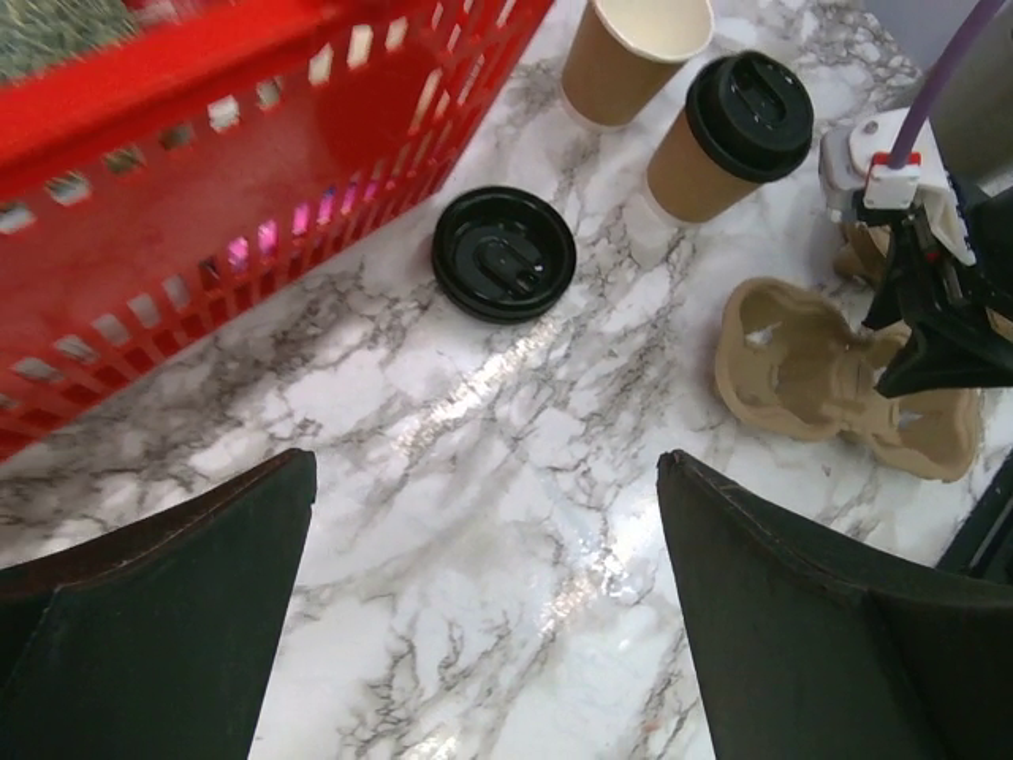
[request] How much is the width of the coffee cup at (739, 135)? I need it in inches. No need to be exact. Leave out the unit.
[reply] 3
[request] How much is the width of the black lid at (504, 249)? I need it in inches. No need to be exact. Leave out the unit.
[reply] 3
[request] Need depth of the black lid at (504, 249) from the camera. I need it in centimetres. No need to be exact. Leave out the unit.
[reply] 40
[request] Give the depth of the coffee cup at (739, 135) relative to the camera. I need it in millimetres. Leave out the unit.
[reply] 370
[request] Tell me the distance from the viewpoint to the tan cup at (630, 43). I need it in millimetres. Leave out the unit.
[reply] 380
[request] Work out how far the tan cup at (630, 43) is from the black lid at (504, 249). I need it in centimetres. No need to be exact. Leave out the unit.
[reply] 15
